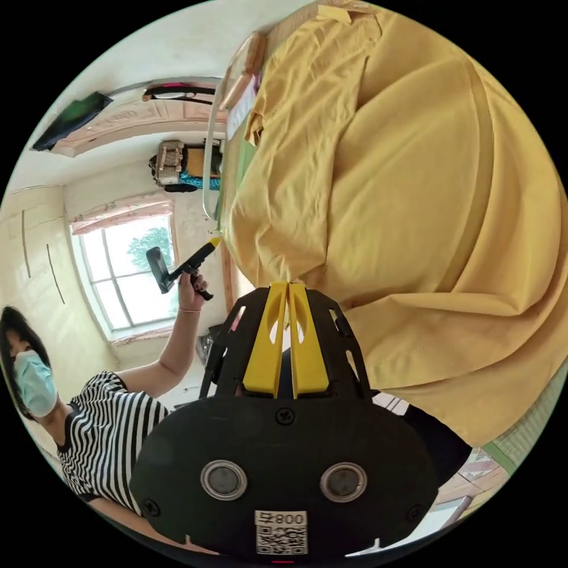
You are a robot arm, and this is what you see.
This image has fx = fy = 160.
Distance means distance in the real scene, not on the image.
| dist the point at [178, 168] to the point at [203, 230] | 155 cm. |
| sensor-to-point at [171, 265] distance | 319 cm. |
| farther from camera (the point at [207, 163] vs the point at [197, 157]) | The point at [197, 157]. |
